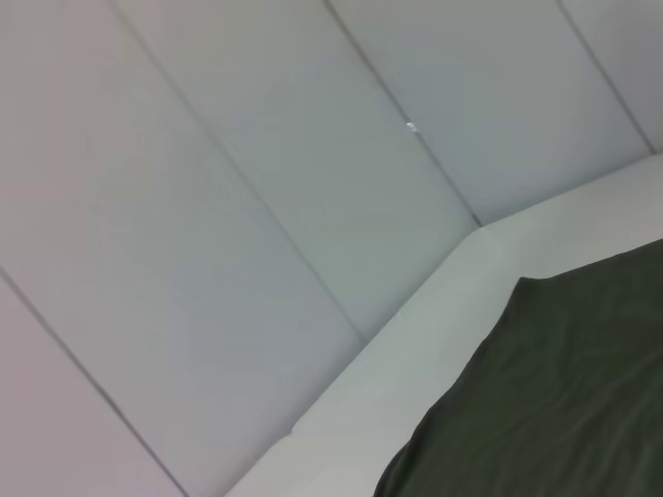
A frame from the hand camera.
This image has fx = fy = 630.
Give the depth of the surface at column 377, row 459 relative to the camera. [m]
About 0.68 m

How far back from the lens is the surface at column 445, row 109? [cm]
About 116 cm

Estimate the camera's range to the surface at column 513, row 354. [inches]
About 27 in

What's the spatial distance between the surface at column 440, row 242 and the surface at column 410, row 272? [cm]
About 10 cm

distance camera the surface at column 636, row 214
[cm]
About 81 cm

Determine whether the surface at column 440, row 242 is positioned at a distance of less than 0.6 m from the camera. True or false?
False

